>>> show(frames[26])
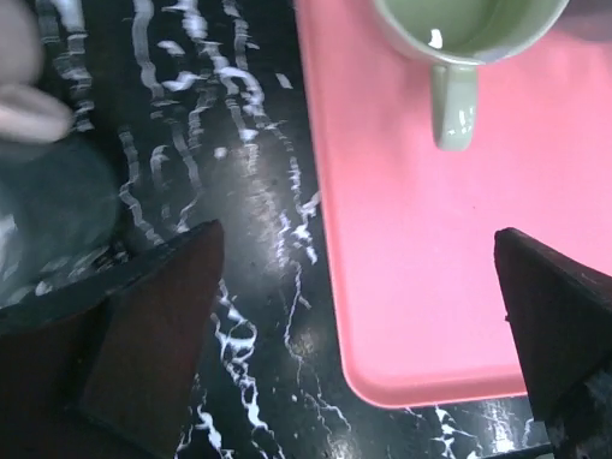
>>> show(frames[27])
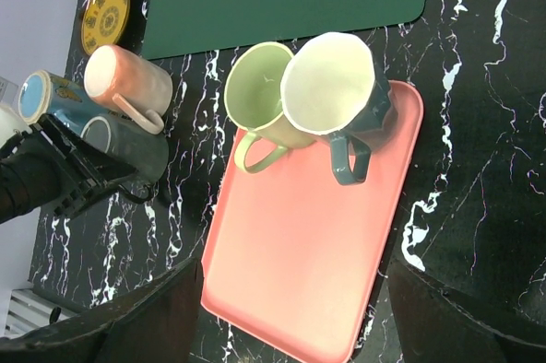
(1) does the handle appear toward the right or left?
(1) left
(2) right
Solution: 1
